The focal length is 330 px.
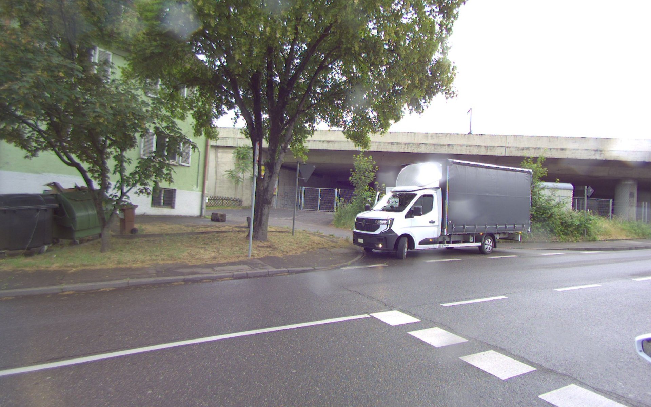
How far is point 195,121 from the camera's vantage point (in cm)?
1463

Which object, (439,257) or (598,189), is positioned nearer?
(439,257)

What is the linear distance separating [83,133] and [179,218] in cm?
710

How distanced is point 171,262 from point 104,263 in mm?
1378

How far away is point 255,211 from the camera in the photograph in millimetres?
11292

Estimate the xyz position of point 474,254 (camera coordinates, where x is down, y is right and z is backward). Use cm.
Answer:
(161, 512, -1164)

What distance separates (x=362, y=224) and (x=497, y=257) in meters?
4.44

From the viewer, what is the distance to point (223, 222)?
14.9 meters

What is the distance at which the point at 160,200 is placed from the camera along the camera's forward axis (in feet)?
61.3

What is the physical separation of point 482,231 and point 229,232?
935cm

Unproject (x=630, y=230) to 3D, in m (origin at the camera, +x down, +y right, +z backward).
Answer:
(1.51, 19.59, -21.59)

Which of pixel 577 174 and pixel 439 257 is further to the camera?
pixel 577 174

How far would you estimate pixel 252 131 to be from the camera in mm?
11789

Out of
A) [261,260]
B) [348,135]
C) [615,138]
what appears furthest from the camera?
[615,138]

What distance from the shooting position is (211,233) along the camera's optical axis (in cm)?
1148

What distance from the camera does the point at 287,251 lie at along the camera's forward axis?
33.5ft

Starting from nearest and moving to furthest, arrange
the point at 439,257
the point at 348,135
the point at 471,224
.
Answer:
the point at 439,257 → the point at 471,224 → the point at 348,135

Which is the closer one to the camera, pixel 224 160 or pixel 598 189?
pixel 224 160

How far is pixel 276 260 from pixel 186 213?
35.3 feet

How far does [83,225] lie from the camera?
9025 millimetres

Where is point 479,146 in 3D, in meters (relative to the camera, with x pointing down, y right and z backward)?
(-4.97, 13.12, -28.91)

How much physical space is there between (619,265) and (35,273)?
569 inches

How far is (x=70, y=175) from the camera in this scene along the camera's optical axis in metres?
13.7
